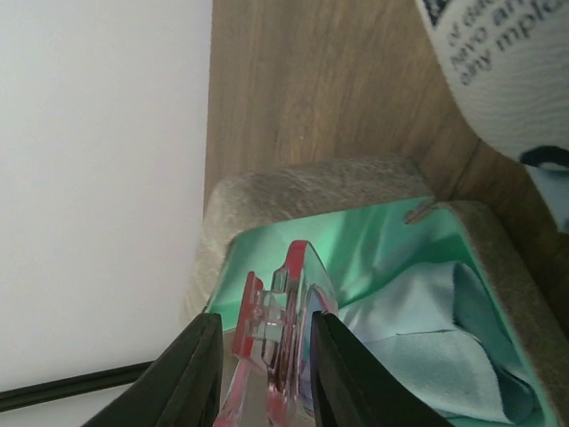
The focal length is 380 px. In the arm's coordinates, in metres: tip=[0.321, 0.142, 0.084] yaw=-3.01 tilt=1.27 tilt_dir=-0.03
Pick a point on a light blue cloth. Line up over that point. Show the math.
Light blue cloth: pixel (429, 326)
Spot straight below the gripper: (298, 331)
Gap right in the picture ≈ -0.014 m (measured in the arm's xy plane; from this camera angle, the point appears right of the landing spot)
Gap up in the picture ≈ -0.019 m
Picture right, in the arm's axes = (cos(yaw), sin(yaw)) = (cos(-3.01), sin(-3.01)) = (-0.991, -0.131)
Picture up, in the arm's axes = (-sin(yaw), cos(yaw)) = (0.131, -0.991)
Move = gap right · picture right + gap up · picture up = -0.014 · (-0.991, -0.131) + (-0.019) · (0.131, -0.991) = (0.011, 0.021) m
Goal = tip + move = (0.321, 0.142) + (0.011, 0.021) = (0.332, 0.163) m
Distance to move = √(0.011² + 0.021²) = 0.024 m
Lined up before the move (within 0.02 m)? 0.024 ≥ 0.02, so no
